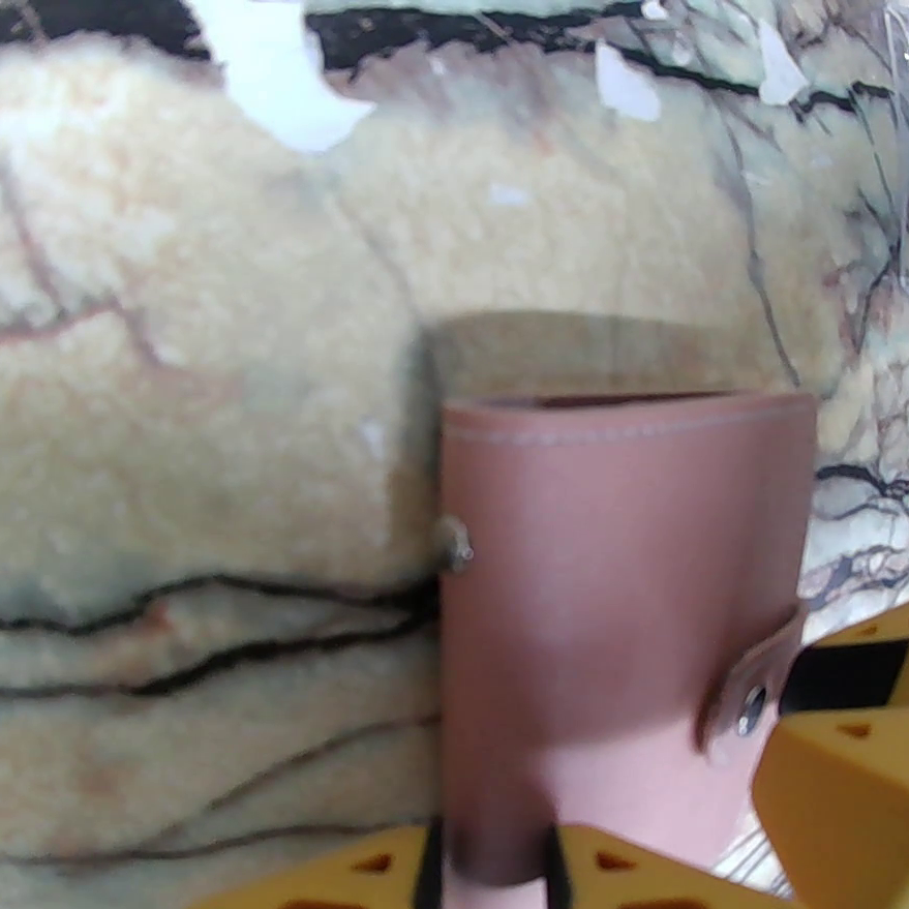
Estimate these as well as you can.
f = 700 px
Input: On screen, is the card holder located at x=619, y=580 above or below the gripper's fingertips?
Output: The card holder located at x=619, y=580 appears above the gripper's fingertips in the photo.
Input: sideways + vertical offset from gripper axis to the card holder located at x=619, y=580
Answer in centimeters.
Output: Go 2.1 cm right and 3.7 cm up.
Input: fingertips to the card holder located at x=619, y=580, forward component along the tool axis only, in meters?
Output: 0.008 m forward.
